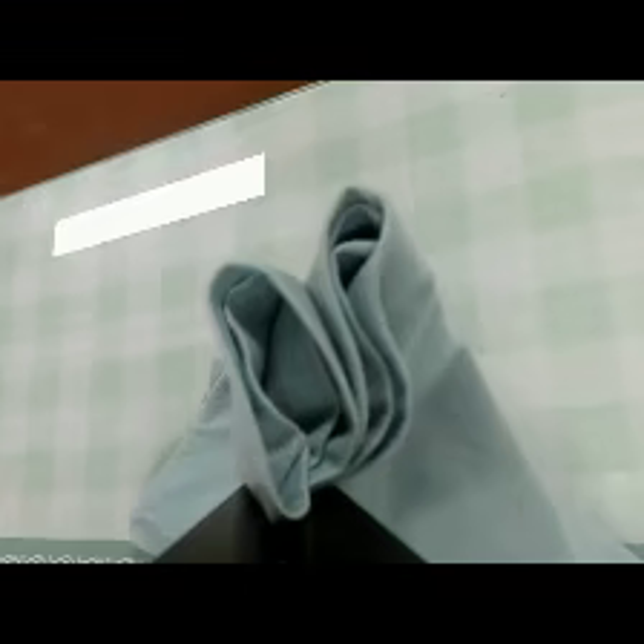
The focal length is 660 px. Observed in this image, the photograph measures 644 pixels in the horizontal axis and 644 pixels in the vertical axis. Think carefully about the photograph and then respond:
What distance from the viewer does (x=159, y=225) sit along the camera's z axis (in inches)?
23.45

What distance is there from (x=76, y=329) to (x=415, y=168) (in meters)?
0.340

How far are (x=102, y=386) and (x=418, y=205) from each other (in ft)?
1.016

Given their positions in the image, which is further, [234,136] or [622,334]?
[234,136]

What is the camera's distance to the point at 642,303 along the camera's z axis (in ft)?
1.245

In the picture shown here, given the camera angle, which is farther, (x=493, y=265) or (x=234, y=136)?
(x=234, y=136)

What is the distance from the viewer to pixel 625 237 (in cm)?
39.4

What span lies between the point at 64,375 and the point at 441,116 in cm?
39.2

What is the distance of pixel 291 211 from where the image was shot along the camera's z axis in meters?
0.525

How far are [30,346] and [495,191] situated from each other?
44.9 cm

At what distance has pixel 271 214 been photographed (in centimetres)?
53.5

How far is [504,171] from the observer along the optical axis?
0.443m

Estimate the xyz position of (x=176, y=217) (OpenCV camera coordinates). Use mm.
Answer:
(-91, -127, 588)

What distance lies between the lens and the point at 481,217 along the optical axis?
1.451ft

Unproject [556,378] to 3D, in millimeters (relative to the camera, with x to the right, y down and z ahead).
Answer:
(164, 11, 391)

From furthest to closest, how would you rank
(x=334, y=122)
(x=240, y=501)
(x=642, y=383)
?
(x=334, y=122), (x=642, y=383), (x=240, y=501)

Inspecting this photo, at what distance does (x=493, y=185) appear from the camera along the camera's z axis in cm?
44.4

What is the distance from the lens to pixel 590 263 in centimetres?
40.0

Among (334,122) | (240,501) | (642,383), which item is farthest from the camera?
(334,122)

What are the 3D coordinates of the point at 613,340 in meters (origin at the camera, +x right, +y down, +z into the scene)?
(0.193, -0.011, 0.381)

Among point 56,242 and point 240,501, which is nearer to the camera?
point 240,501

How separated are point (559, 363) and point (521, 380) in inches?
0.92

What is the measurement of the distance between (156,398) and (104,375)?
67mm
